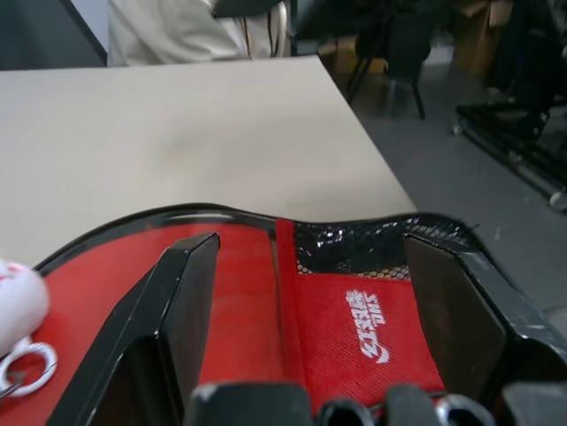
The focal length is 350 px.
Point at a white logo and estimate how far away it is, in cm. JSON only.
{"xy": [365, 310], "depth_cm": 17.1}
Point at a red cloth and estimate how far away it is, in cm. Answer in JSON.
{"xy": [355, 343], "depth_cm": 15.7}
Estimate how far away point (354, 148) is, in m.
0.377
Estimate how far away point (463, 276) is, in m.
0.072
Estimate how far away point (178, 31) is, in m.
0.754
